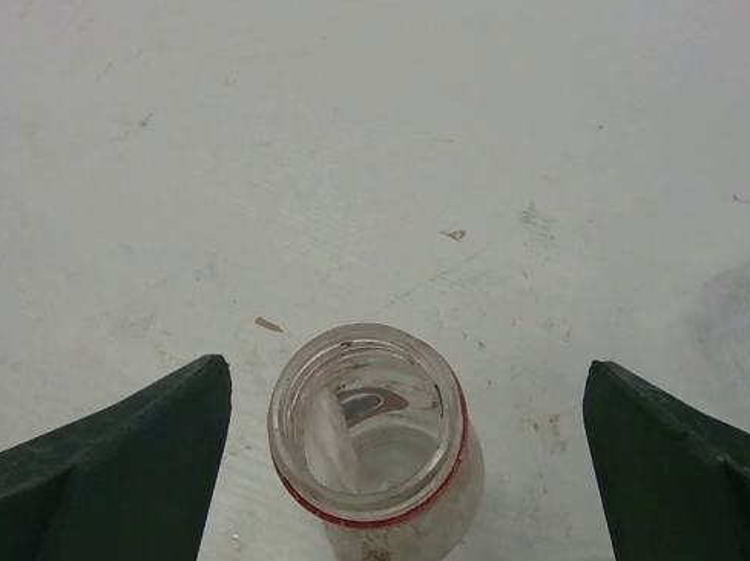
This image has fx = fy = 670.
Operator: What's the horizontal offset of the bottle at column 378, row 456 from the tool tip in this view, in inches? Just the number. Positive means right.
Robot: -0.2
